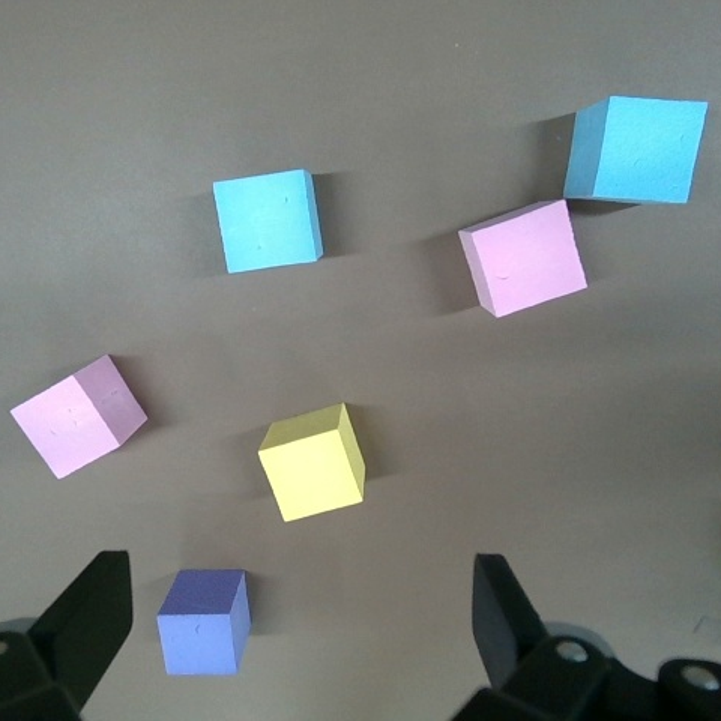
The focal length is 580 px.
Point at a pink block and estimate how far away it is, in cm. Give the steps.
Position in the image: (521, 254)
Endpoints: (510, 213), (539, 303)
Size in pixels = √((539 − 510)² + (303 − 213)²) = 95 px
Real size ≈ 6.2 cm
Depth = focal length × real size / size in pixels = 580 × 6.2 / 95 = 37.9 cm
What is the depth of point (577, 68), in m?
0.401
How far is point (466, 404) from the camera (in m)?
0.469
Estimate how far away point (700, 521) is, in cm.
48.6
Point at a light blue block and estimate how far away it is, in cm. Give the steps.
Position in the image: (636, 146)
Endpoints: (572, 146), (695, 153)
Size in pixels = √((695 − 572)² + (153 − 146)²) = 123 px
Real size ≈ 7.6 cm
Depth = focal length × real size / size in pixels = 580 × 7.6 / 123 = 35.8 cm
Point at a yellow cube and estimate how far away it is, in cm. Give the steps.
Position in the image: (311, 458)
Endpoints: (299, 416), (325, 509)
Size in pixels = √((325 − 299)² + (509 − 416)²) = 97 px
Real size ≈ 7.5 cm
Depth = focal length × real size / size in pixels = 580 × 7.5 / 97 = 44.8 cm
